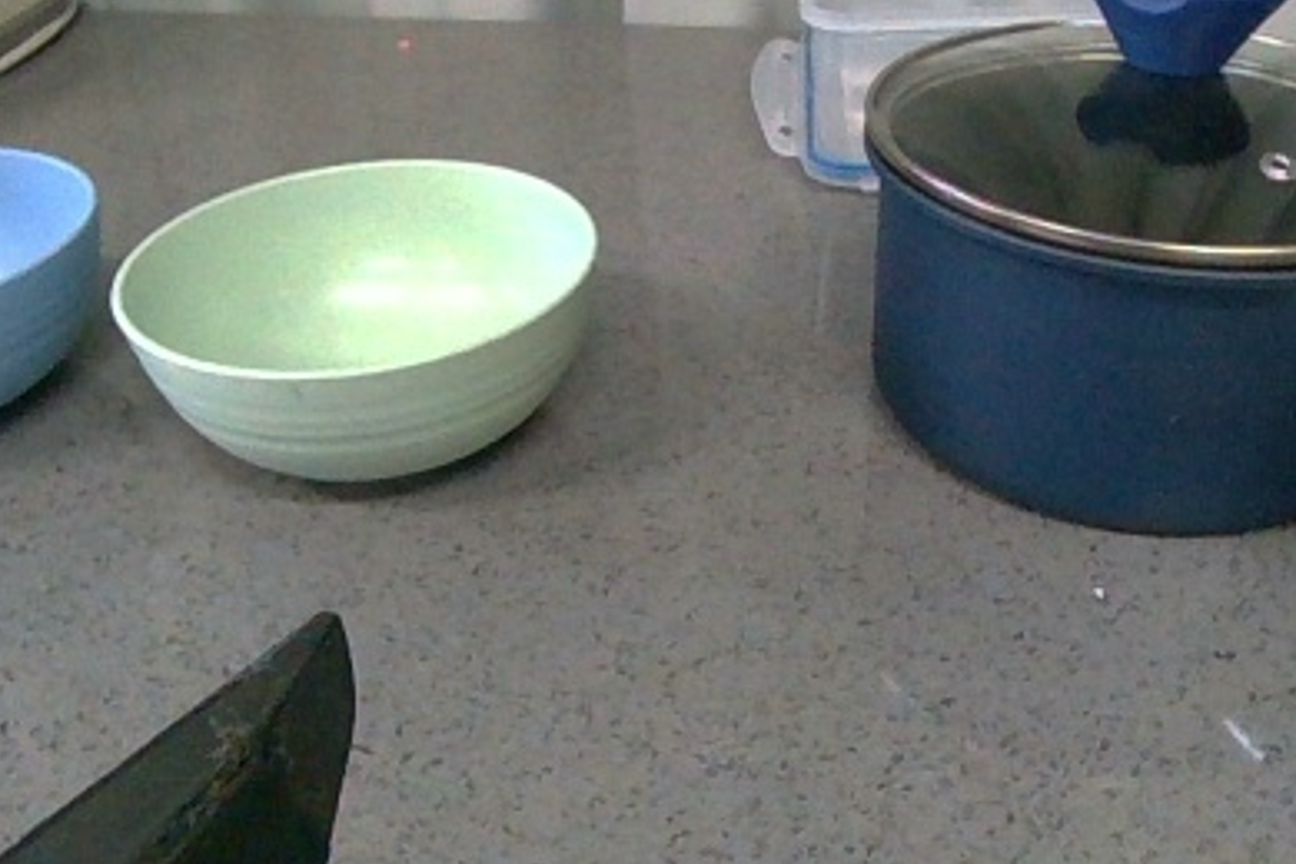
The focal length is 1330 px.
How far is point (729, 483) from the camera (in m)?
0.371
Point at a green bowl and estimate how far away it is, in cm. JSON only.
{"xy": [360, 320], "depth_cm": 42.6}
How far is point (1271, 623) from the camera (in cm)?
32.2
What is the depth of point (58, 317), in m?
0.387
